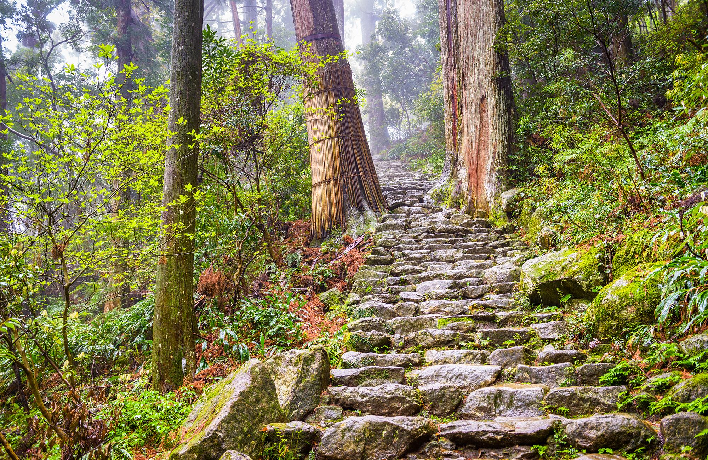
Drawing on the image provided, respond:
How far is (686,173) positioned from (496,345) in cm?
237

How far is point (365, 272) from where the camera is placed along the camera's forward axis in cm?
524

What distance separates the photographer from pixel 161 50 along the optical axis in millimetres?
12820

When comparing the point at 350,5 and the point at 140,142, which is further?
the point at 350,5

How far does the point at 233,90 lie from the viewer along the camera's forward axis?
19.0 feet

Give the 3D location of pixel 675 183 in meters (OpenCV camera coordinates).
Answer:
(2.94, -0.43, 3.42)

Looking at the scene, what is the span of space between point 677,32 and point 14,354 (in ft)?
29.1

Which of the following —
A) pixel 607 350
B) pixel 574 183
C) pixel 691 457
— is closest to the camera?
pixel 691 457

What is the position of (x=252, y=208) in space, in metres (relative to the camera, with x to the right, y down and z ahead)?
(-1.48, -0.31, 5.47)

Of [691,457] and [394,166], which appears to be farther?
[394,166]

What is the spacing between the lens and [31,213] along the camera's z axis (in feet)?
11.1

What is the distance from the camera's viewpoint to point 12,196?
3.68 metres

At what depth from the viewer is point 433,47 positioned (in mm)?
21031

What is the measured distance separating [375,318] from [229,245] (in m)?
2.36

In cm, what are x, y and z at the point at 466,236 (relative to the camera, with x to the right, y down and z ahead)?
(187, 10, 620)

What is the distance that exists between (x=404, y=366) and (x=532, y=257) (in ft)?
8.18

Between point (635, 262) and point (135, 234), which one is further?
point (135, 234)

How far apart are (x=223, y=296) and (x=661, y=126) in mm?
5821

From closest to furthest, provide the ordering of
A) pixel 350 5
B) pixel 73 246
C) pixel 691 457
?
pixel 691 457 → pixel 73 246 → pixel 350 5

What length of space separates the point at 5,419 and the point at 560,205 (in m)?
7.15

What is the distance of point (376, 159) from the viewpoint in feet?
67.9

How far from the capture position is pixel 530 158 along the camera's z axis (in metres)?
6.61

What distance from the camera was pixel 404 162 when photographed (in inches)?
692
